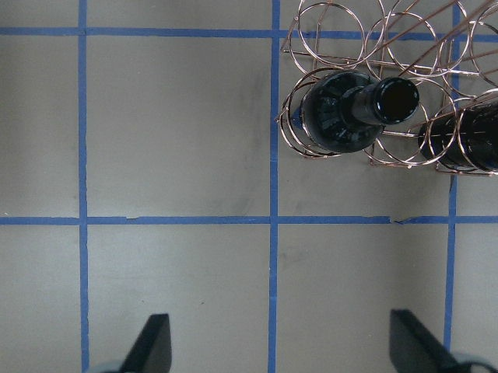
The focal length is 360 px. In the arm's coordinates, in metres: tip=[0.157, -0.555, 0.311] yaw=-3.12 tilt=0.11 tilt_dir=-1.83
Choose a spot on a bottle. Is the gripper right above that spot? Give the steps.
Bottle: at (348, 108)
Where the gripper would land: (254, 233)
Offset right in the image ≈ 0.065 m
Offset up in the image ≈ 0.118 m
Image right, in the arm's axes = (cos(yaw), sin(yaw)) = (cos(-3.12), sin(-3.12)) = (-1.000, -0.022)
Image up, in the arm's axes = (-sin(yaw), cos(yaw)) = (0.022, -1.000)
Move = offset right × image right + offset up × image up = 0.065 × (-1.000, -0.022) + 0.118 × (0.022, -1.000) = (-0.062, -0.119) m
Target = tip + move = (0.157, -0.555) + (-0.062, -0.119) = (0.095, -0.674) m
Length of the move = √((-0.062)² + (-0.119)²) = 0.134 m
Lined up (within 0.02 m)? 0.134 ≥ 0.02, so no
